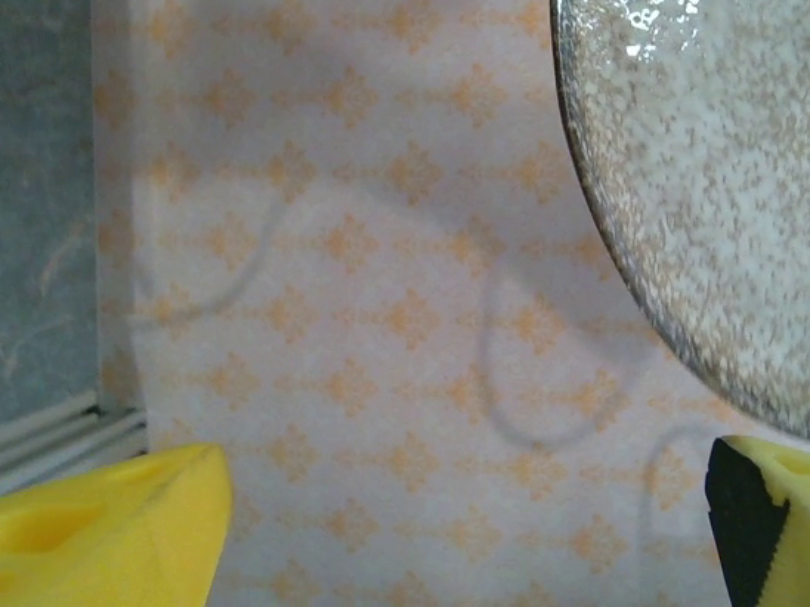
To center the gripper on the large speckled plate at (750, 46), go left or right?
right
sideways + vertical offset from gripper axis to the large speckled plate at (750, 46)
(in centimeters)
11 right / 5 up
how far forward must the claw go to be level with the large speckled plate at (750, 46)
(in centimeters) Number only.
18
